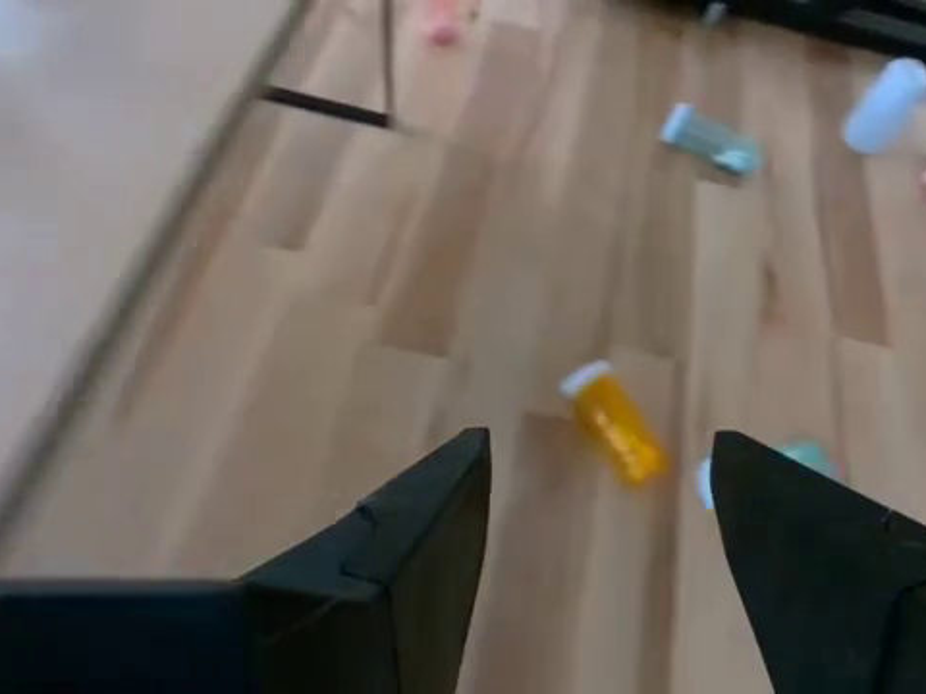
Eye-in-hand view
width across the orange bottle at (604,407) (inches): 1.0
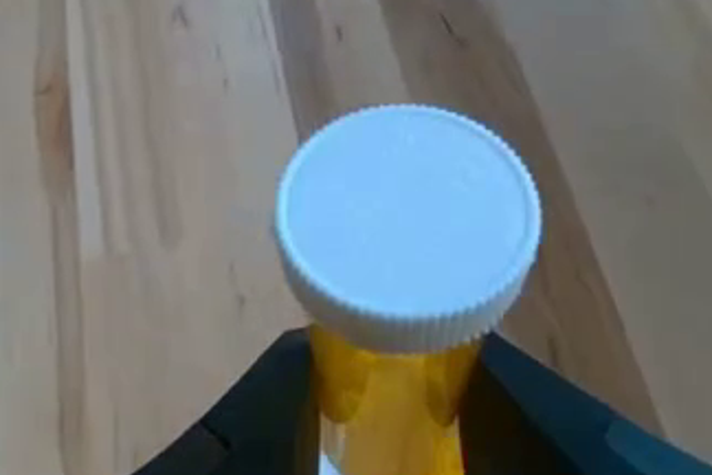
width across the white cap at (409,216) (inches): 1.0
